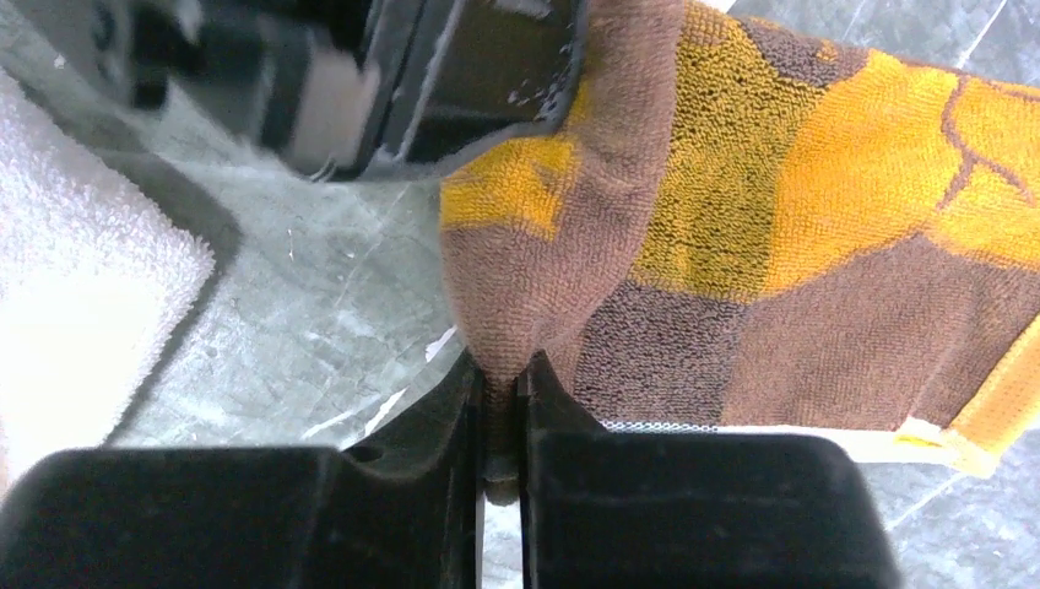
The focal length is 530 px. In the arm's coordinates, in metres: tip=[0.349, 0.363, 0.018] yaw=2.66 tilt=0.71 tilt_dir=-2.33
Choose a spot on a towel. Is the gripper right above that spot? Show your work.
Towel: at (752, 248)
Spot straight below the gripper: (509, 358)
Offset right in the image ≈ 0.069 m
Offset up in the image ≈ 0.030 m
Image right, in the arm's axes = (cos(yaw), sin(yaw)) = (cos(2.66), sin(2.66)) = (-0.886, 0.463)
Image up, in the arm's axes = (-sin(yaw), cos(yaw)) = (-0.463, -0.886)
Move = offset right × image right + offset up × image up = 0.069 × (-0.886, 0.463) + 0.030 × (-0.463, -0.886) = (-0.075, 0.005) m
Target = tip + move = (0.349, 0.363) + (-0.075, 0.005) = (0.274, 0.368) m
Distance to move = √((-0.075)² + 0.005²) = 0.075 m
Lined up (within 0.02 m)? 0.075 ≥ 0.02, so no
